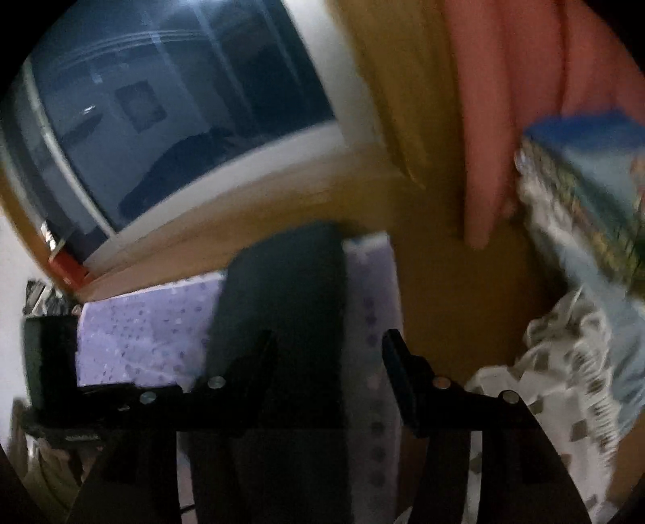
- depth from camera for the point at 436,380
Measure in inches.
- 2.9 in from the camera.
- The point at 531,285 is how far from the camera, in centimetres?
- Looks like 15.8 cm.
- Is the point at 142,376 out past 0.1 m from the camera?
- Yep.
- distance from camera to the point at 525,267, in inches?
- Estimated at 6.7 in.
